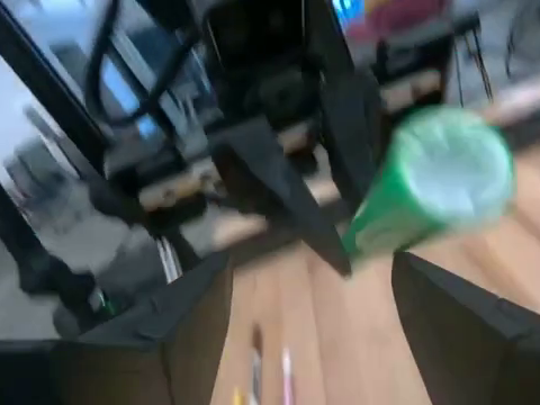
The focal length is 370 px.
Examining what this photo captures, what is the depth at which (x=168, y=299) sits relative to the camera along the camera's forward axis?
72 mm

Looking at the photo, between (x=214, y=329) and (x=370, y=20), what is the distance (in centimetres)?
96.2

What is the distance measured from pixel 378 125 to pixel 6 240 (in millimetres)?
683

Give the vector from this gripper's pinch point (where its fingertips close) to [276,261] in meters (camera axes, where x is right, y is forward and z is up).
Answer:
(-0.003, 0.500, -0.079)

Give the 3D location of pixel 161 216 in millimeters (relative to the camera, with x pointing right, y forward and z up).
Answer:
(-58, 198, -8)

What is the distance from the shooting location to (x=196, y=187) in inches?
7.60

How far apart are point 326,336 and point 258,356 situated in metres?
0.093

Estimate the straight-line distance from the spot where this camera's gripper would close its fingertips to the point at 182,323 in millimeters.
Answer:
53

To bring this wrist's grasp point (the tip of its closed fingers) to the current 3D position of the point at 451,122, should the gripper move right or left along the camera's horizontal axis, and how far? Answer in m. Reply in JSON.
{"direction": "right", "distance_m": 0.025}

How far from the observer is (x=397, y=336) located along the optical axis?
0.391m

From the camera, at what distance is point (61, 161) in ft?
14.835

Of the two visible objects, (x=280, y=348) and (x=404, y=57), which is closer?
(x=404, y=57)

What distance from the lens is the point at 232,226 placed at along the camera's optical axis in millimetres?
748

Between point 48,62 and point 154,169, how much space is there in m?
0.412

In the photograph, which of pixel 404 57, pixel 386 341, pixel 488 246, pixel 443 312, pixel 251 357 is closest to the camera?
pixel 443 312

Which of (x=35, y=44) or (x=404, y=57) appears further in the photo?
(x=35, y=44)

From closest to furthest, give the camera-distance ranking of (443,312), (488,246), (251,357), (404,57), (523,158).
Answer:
1. (443,312)
2. (404,57)
3. (488,246)
4. (251,357)
5. (523,158)

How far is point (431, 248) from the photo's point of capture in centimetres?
46.8

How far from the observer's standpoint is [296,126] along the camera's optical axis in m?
0.189

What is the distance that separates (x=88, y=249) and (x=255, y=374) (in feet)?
11.620

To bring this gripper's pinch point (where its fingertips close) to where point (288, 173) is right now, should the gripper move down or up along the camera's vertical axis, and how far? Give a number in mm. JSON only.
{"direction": "up", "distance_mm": 32}

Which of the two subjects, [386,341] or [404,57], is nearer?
[404,57]

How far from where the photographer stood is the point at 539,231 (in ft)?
1.345

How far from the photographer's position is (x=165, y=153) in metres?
0.187

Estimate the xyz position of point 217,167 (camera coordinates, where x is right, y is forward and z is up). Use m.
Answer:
(-0.025, 0.173, 0.017)

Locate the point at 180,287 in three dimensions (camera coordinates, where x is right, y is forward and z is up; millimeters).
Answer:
(-19, 79, -18)

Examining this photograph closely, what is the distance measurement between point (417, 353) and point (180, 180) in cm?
13.6
